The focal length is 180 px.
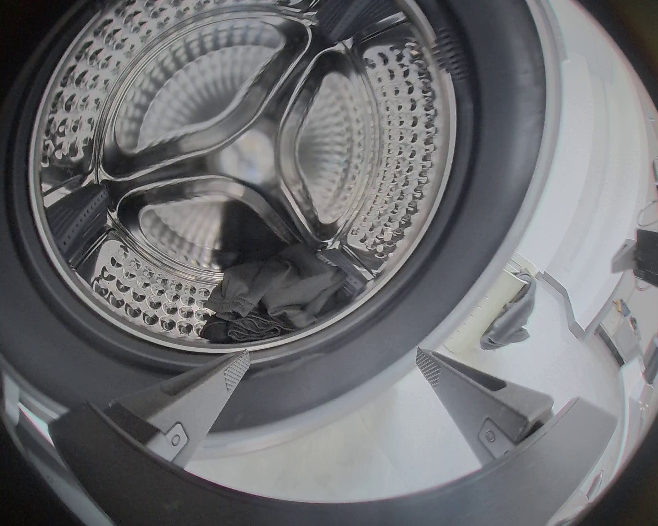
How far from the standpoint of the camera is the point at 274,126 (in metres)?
0.215

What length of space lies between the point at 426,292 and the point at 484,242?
6.9 centimetres

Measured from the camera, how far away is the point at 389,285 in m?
0.186

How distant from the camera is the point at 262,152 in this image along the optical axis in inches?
9.12

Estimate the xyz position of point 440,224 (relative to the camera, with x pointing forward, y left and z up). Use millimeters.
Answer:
(149, -106, 37)

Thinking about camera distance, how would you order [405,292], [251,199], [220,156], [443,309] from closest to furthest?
[443,309] → [405,292] → [220,156] → [251,199]

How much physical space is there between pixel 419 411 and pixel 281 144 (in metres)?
0.674

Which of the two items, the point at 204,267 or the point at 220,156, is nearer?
the point at 220,156

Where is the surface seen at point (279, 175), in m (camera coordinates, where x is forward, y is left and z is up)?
(0.268, 0.080, 0.143)

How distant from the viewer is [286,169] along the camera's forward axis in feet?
0.883

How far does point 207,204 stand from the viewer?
0.252 meters

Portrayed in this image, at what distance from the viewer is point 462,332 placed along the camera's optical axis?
477 millimetres

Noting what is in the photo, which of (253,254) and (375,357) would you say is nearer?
(375,357)

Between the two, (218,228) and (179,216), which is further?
(218,228)

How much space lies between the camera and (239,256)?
1.115 ft

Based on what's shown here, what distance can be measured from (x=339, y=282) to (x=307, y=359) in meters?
0.094

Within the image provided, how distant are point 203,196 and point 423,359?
337mm

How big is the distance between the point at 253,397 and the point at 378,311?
0.141 meters

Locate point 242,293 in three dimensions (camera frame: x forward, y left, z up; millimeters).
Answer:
(190, 97, -35)

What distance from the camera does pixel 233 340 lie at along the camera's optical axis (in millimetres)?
156

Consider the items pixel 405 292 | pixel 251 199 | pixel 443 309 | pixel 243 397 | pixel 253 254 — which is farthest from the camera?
pixel 253 254

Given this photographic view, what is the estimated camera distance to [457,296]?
135mm

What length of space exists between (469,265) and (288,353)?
18.6cm
